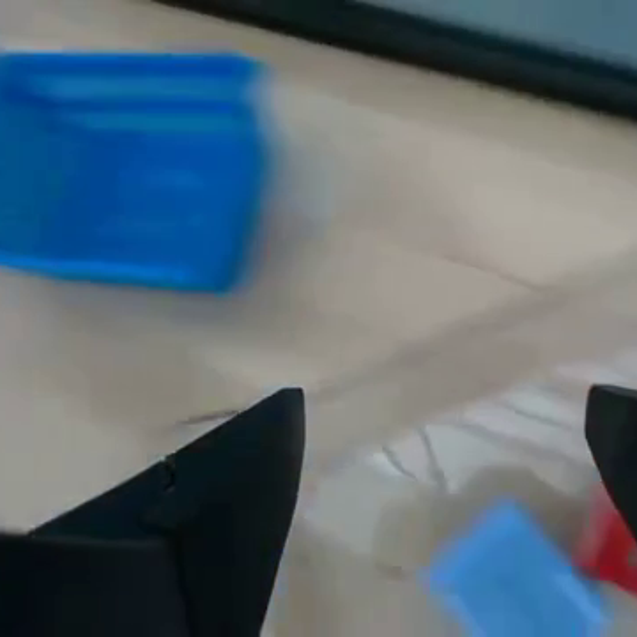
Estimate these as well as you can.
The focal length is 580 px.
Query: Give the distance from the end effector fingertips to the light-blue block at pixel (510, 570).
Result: I'd put it at 13.6 centimetres.
